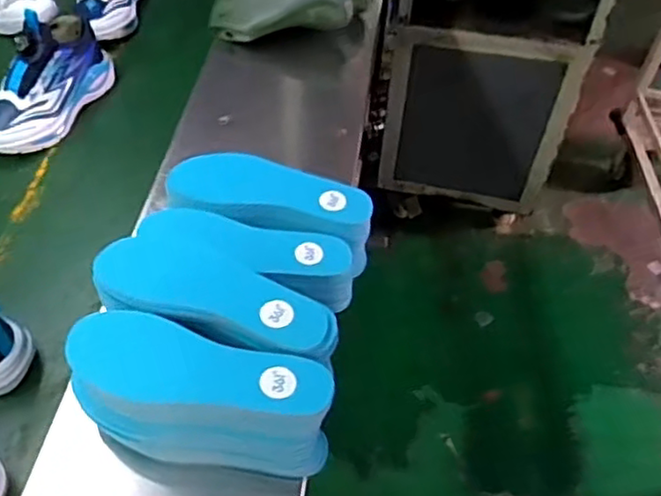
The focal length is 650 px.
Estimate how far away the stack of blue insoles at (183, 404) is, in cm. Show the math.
Opposite edges: (67, 363), (326, 438)
Physical size ~ 22.1 cm
Apparent size = sqrt((326 - 67)**2 + (438 - 363)**2) = 270 px
Depth = focal length * physical size / apparent size = 650 * 22.1 / 270 = 53.2 cm
